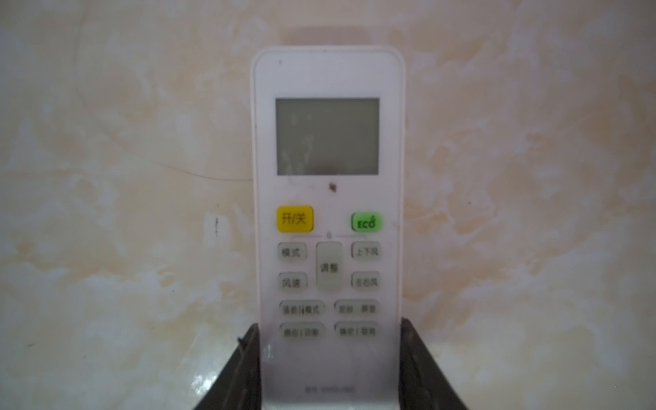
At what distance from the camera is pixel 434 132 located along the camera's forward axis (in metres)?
0.101

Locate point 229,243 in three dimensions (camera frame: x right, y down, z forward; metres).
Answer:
(-0.043, 0.016, 0.102)

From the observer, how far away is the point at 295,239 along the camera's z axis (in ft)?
0.266

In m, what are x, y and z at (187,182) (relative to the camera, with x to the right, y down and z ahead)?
(-0.061, -0.009, 0.101)

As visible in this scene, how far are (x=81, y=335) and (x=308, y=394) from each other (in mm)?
107

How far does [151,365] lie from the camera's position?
10.5cm

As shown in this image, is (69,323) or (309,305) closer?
(309,305)

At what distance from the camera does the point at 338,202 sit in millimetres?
80

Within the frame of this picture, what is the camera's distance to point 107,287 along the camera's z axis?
0.337 feet

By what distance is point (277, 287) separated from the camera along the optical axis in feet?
0.270

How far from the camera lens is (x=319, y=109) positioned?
7.8 centimetres

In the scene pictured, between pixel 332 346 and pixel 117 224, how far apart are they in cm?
10.5

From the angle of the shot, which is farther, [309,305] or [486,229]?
[486,229]

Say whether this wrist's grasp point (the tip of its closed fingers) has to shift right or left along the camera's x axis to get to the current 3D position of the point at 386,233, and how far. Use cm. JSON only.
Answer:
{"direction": "right", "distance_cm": 2.2}

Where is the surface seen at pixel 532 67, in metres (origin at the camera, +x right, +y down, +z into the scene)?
(0.090, -0.056, 0.100)

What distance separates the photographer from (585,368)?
0.106m

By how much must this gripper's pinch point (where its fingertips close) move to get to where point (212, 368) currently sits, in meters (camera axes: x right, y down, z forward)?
(-0.051, 0.019, 0.010)

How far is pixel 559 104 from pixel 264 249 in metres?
0.138

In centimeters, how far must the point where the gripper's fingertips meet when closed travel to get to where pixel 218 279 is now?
5.1

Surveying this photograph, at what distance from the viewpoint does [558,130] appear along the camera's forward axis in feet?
0.331

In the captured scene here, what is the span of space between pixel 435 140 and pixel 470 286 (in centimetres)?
6.4

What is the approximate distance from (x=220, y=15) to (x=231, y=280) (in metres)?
0.108

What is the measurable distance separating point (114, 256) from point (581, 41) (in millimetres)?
223

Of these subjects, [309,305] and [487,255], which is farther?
[487,255]

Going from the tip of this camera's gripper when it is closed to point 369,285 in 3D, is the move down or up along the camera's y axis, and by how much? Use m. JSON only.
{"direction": "up", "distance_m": 0.024}
